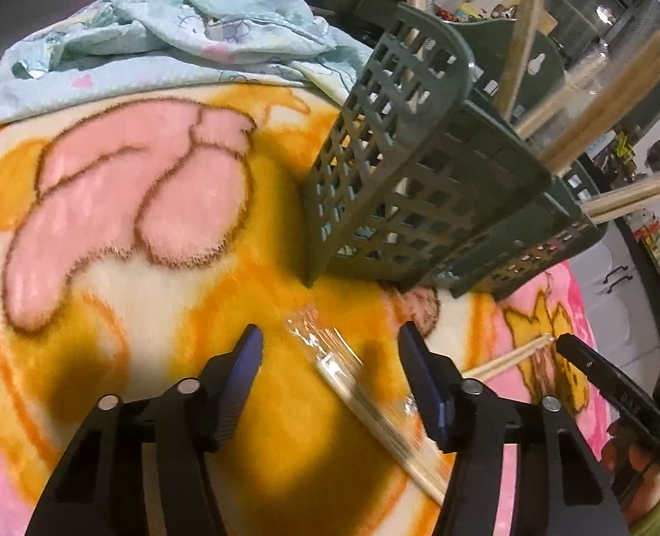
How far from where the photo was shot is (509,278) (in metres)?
0.185

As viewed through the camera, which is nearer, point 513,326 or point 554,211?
point 554,211

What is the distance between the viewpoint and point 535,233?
12.5cm

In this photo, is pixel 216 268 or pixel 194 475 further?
pixel 216 268

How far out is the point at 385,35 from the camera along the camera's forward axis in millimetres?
93

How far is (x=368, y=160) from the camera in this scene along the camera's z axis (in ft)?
0.333

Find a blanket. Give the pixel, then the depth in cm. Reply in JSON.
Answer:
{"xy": [149, 191], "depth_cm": 12.1}

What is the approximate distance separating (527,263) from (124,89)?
0.312 metres

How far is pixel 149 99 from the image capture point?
0.149m

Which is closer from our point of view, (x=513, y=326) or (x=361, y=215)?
(x=361, y=215)

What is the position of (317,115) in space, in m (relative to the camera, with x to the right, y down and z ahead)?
(-0.010, -0.126, 0.216)

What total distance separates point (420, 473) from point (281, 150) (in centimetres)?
20.6

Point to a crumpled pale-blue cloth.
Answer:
[149, 37]

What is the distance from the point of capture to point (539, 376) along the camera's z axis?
0.644 ft

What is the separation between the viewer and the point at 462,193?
0.315 ft

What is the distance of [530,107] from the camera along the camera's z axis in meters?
0.125

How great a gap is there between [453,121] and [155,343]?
12.7 centimetres

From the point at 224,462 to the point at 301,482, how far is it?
32mm

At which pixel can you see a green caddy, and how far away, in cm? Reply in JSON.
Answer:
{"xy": [401, 191], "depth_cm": 9.6}

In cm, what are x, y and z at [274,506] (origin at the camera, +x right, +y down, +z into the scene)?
(-2.1, 9.4, 8.3)
